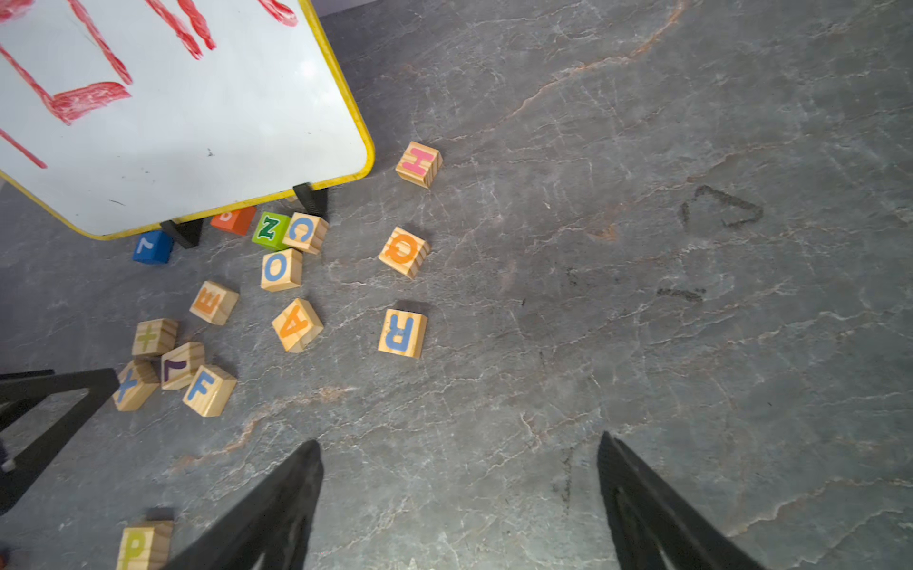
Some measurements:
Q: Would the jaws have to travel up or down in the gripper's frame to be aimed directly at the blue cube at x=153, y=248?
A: down
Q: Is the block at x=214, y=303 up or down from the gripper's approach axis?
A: down
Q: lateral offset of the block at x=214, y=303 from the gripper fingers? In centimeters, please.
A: left: 22.1
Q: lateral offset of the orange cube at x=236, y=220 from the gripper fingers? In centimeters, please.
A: left: 21.7
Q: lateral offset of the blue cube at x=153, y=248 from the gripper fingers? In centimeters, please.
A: left: 31.0
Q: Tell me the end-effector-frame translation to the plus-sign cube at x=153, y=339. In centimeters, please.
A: left: 27.9, down: 8.9, forward: 17.1
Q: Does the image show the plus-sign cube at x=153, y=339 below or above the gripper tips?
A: above
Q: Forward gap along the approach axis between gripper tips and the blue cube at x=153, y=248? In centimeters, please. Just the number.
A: 23.5
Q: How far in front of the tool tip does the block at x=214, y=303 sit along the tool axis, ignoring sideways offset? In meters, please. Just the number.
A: 0.181
